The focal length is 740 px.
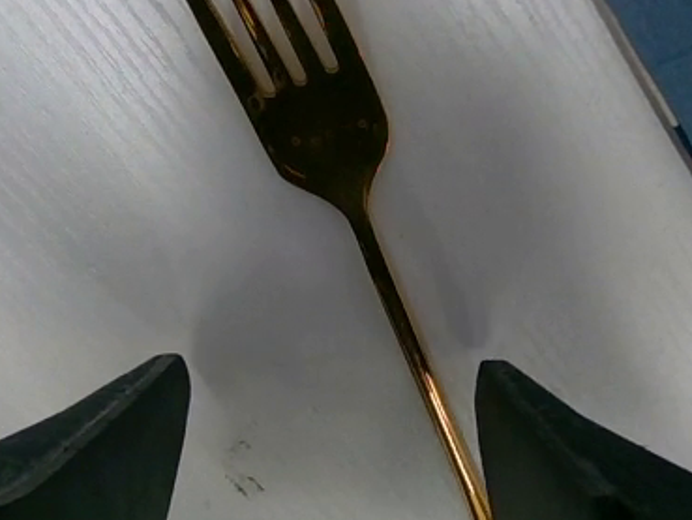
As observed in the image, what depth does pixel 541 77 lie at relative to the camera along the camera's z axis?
130mm

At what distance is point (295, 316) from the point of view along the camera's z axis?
0.152m

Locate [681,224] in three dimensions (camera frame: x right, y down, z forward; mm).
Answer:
(65, -7, 140)

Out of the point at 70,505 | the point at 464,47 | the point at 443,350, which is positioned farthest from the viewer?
the point at 443,350

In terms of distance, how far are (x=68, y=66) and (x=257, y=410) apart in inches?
3.15

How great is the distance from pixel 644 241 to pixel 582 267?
13mm

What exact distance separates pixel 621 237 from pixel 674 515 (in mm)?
82

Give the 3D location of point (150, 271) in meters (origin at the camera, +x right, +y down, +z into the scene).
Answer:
(-0.040, 0.002, 0.150)

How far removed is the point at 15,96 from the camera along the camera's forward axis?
0.447 ft

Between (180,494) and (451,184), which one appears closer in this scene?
(451,184)

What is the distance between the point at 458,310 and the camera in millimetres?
150

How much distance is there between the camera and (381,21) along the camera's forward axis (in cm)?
12.8

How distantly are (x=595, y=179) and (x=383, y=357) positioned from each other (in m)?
0.056

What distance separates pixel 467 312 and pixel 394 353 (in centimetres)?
1.8

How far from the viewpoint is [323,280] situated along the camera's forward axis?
0.149m

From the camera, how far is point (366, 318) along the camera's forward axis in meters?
0.152

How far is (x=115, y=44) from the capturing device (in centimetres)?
13.1

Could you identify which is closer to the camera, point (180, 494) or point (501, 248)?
point (501, 248)

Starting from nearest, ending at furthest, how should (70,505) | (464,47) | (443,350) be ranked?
(70,505) → (464,47) → (443,350)

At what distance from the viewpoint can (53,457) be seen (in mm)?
91

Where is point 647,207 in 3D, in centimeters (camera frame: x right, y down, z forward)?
(5.8, -1.0, 13.9)

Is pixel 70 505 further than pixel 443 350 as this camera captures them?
No

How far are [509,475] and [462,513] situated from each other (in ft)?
0.202
